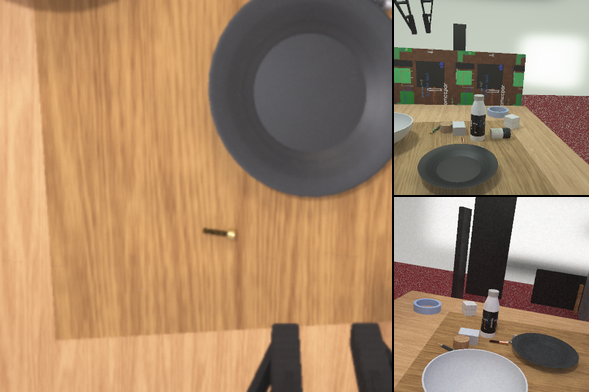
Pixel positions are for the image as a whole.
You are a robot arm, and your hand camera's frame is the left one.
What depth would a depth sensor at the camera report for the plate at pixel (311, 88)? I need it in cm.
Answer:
37.4 centimeters.
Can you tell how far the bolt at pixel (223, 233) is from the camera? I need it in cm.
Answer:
38.8 centimeters.
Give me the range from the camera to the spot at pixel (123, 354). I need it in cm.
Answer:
41.2 centimeters.
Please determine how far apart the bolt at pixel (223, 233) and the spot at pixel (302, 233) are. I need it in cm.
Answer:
7.3 centimeters.
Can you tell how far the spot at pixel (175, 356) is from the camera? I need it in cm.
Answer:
41.1 centimeters.
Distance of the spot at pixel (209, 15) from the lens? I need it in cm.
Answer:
37.4 centimeters.
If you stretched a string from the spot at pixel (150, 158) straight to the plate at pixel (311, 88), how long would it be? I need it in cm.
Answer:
15.2 centimeters.
